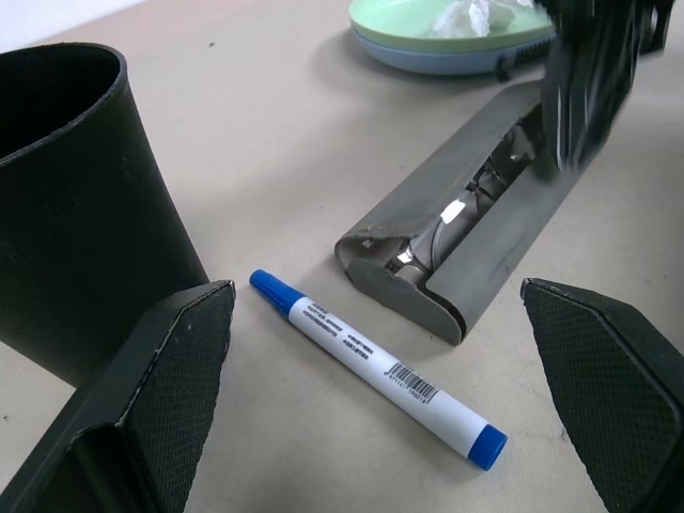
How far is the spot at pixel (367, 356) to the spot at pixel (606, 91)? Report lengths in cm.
15.2 cm

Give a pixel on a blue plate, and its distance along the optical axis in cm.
(428, 59), 29.9 cm

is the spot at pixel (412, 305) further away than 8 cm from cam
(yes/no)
yes

